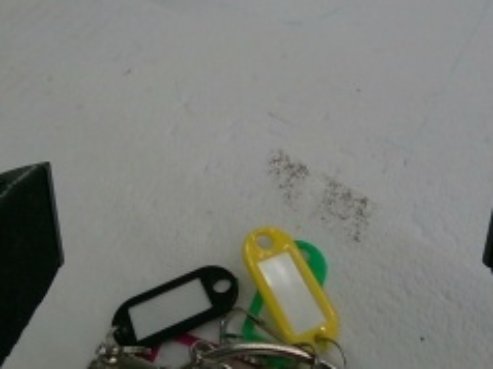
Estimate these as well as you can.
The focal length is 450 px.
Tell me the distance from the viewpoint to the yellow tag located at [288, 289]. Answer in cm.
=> 15.7
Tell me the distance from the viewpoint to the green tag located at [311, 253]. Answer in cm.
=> 17.2
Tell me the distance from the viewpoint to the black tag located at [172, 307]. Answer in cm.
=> 16.2
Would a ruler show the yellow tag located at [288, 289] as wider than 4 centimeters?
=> Nope
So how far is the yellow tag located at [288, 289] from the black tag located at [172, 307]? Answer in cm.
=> 4.2
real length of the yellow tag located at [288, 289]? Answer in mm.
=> 45
